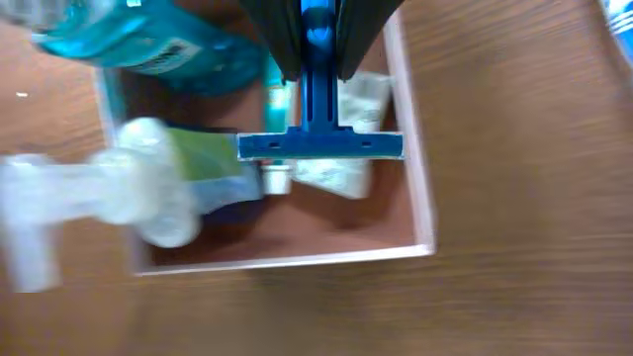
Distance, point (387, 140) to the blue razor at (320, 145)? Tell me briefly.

Approximately 1.7 cm.

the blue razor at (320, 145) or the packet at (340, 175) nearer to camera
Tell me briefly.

The blue razor is the nearer one.

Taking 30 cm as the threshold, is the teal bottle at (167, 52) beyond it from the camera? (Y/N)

N

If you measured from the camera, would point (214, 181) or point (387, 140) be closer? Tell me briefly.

Closer: point (387, 140)

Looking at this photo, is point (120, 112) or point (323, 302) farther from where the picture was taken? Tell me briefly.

point (323, 302)

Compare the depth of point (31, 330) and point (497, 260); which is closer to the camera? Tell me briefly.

Closer: point (497, 260)

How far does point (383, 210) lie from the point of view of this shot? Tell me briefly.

24.5 cm from the camera.

